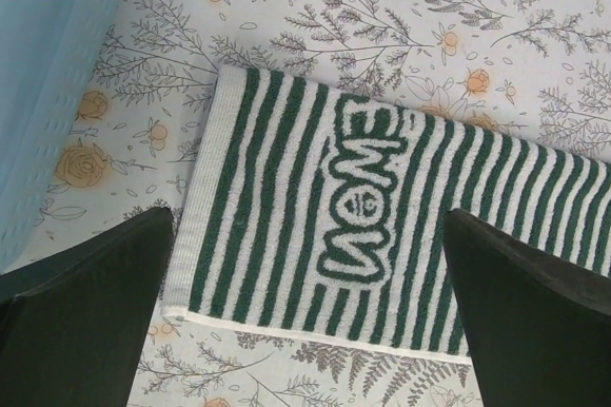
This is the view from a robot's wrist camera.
How far must the end effector move forward until its tips are level with the striped towel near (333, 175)?
A) 0.203 meters B) 0.111 meters
Answer: B
Based on this wrist cam shot, is the striped towel left of where the TCP is now?
A) No B) Yes
Answer: A
